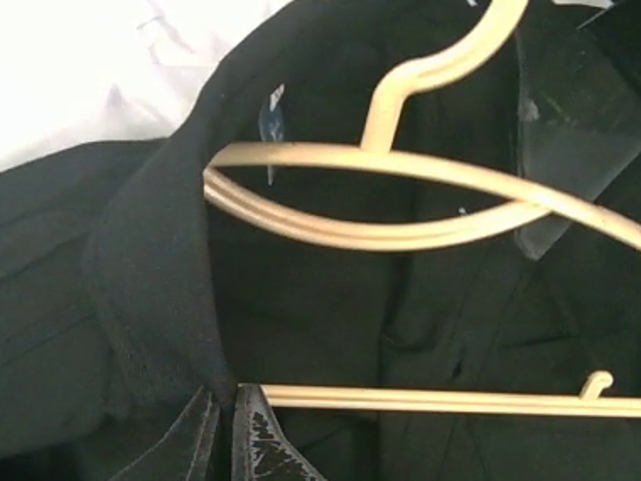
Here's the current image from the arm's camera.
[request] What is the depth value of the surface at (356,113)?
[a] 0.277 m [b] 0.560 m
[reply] a
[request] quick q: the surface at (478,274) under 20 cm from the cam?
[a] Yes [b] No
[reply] b
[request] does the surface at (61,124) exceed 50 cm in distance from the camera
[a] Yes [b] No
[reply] b
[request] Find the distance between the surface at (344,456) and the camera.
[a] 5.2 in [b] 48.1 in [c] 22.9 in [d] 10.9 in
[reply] d
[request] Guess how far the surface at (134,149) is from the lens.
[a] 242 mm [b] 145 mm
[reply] a
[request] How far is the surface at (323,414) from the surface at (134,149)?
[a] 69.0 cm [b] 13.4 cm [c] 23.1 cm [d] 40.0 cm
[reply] b
